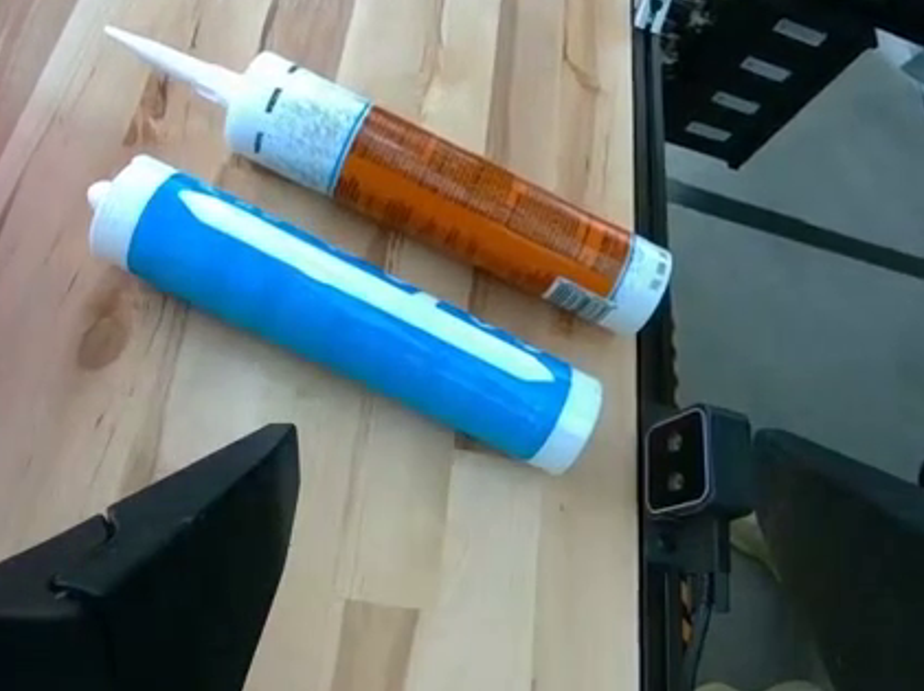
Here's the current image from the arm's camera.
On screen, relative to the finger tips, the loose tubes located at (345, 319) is higher.
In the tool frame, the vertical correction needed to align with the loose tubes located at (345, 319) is 3.5 cm down.
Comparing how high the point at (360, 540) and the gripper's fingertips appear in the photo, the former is lower.
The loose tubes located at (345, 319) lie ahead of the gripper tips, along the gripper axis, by 18.0 cm.
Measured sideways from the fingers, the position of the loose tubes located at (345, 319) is 6.4 cm left.
